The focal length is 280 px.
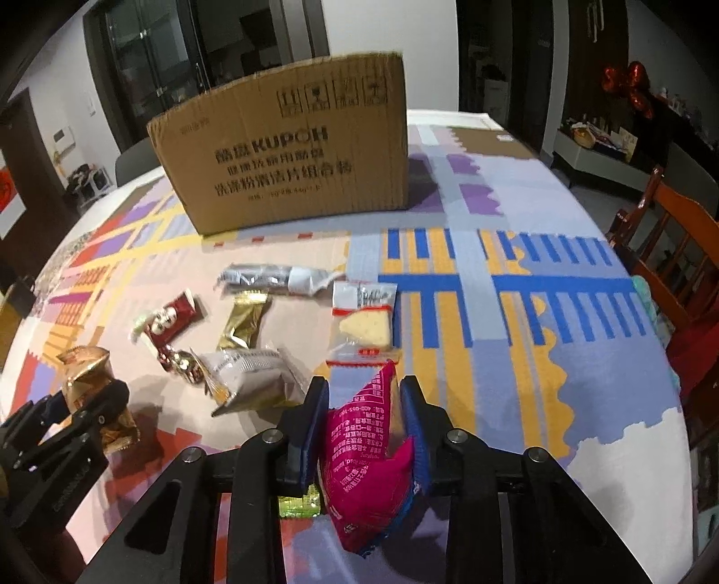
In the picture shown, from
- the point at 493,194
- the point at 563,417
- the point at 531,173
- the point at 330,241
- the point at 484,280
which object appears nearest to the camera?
the point at 563,417

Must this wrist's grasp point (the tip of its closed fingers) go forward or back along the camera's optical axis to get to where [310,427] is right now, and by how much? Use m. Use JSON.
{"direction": "back", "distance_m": 0.049}

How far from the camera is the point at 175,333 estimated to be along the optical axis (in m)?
0.192

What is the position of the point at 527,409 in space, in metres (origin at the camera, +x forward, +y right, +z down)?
(0.132, 0.094, 0.057)

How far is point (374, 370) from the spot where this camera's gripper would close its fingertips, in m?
0.032

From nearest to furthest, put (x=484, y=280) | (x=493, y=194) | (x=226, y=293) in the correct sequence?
(x=484, y=280) < (x=226, y=293) < (x=493, y=194)

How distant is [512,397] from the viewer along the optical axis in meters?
0.138

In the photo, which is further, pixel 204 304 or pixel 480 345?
pixel 204 304

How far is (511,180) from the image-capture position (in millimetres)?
279

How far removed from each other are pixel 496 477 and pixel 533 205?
0.284 m

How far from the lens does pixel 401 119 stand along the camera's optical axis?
174 mm

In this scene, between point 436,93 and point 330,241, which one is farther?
point 436,93

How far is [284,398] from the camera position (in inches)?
5.60

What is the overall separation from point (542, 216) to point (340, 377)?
0.252m

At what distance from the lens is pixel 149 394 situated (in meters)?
0.162

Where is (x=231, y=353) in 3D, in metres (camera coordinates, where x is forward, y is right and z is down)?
(0.133, -0.070, 0.023)

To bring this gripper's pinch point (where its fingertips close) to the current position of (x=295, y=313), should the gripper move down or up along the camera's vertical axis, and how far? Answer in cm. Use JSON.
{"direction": "up", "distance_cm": 3.4}

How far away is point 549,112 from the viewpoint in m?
1.556

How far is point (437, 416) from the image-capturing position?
0.283ft

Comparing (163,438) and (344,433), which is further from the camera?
(163,438)

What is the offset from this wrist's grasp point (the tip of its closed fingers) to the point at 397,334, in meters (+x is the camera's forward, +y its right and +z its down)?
(0.044, 0.020, -0.021)

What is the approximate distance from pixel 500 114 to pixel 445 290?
356.2 cm

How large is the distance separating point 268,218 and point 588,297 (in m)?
0.300

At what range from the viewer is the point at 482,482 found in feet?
0.179

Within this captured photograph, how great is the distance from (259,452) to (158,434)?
5.82 inches

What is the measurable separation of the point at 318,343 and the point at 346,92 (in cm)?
18.0

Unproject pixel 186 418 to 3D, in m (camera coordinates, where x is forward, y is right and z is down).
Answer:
(0.150, -0.120, 0.073)
